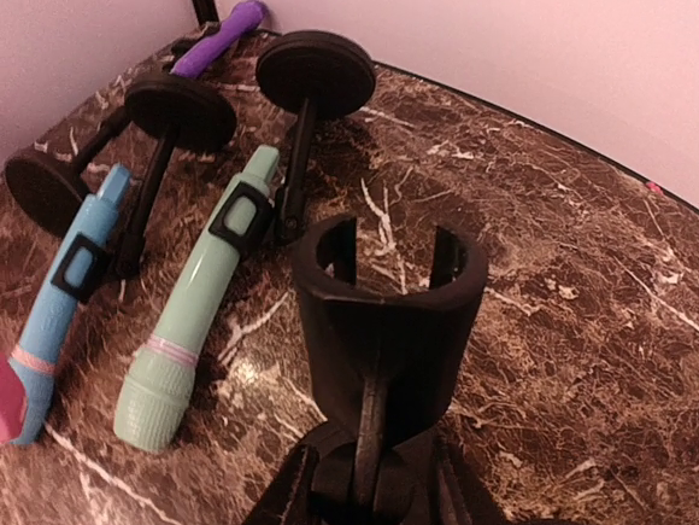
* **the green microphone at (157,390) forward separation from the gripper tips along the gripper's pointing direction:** 9.4 cm
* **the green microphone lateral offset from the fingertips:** 13.0 cm to the left
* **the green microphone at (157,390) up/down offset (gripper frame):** 7.9 cm down
